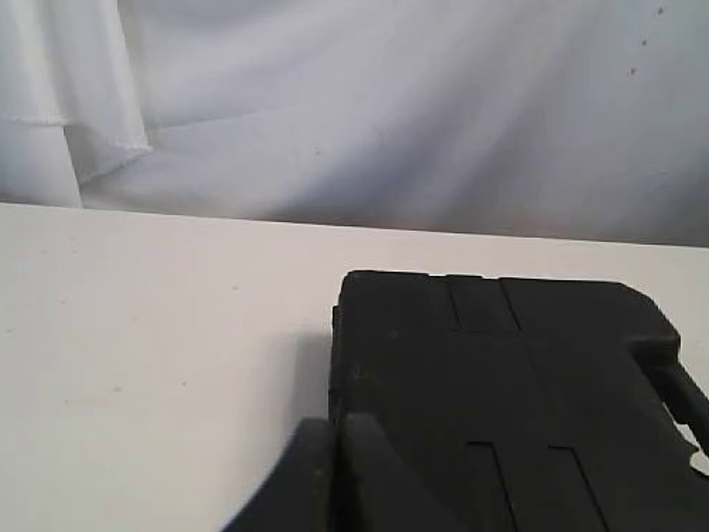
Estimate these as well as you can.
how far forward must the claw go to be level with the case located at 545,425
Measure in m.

0.204 meters

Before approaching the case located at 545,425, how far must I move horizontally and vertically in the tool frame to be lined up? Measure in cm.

Right by 10.5 centimeters and down by 10.4 centimeters

